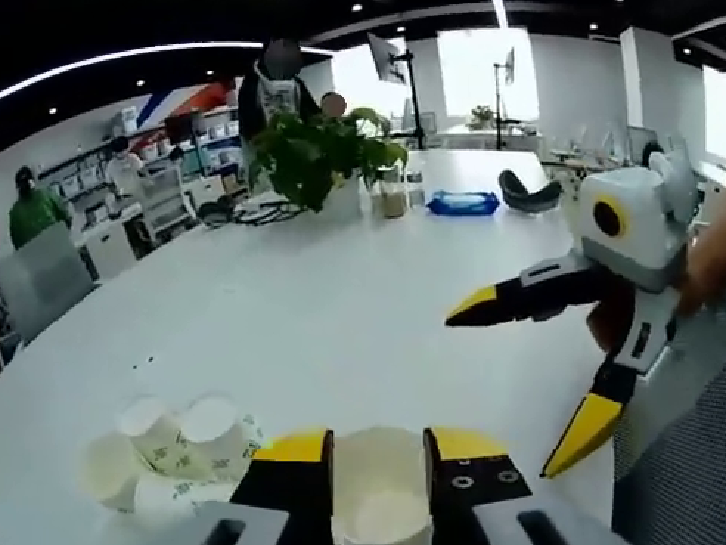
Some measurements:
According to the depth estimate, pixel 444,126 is 511.5 cm from the camera.
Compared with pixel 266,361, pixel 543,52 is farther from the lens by 326.6 cm.
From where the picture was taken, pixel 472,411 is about 26.4 cm away.
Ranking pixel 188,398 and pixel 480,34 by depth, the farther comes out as pixel 480,34.
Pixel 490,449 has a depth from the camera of 7.8 cm.
